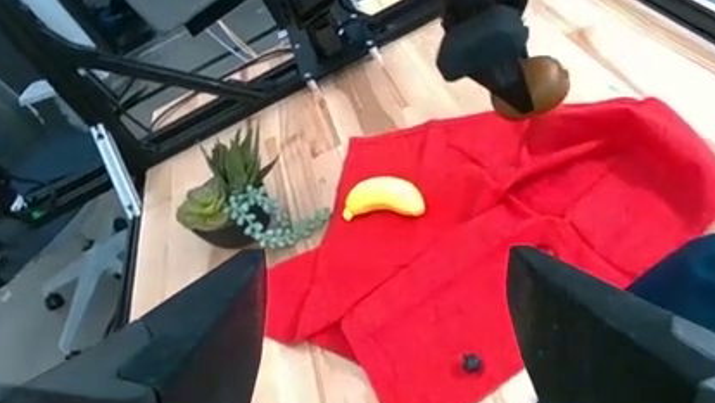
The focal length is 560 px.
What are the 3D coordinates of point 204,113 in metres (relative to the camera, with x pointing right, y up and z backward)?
(-0.250, 0.145, -0.900)

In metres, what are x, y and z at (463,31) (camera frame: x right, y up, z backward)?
(0.082, 0.131, -0.428)

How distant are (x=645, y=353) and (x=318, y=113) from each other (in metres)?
0.751

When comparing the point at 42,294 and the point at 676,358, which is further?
the point at 42,294

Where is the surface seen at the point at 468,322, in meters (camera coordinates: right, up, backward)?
(0.094, -0.102, -0.484)

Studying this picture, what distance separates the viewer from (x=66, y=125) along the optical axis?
186.2cm

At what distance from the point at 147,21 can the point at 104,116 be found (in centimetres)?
50.1

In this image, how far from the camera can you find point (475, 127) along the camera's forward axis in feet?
2.093

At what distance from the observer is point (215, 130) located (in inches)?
34.53

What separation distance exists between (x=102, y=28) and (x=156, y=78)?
3082 millimetres

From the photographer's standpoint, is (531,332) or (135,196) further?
(135,196)

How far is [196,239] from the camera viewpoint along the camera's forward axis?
717 mm

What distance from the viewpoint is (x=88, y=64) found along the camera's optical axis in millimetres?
758

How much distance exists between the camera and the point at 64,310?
214.8cm

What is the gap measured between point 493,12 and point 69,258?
2.337 m

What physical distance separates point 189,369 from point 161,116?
97.7 centimetres

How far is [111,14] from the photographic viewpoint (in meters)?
3.423

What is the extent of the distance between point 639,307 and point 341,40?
80.9 cm

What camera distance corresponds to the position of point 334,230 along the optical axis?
0.619 metres

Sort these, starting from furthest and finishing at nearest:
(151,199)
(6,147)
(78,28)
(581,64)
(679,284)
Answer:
1. (78,28)
2. (6,147)
3. (151,199)
4. (581,64)
5. (679,284)

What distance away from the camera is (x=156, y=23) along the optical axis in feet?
3.910

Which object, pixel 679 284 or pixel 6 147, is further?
pixel 6 147

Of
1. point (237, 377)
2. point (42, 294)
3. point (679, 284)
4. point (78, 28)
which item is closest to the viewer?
point (237, 377)
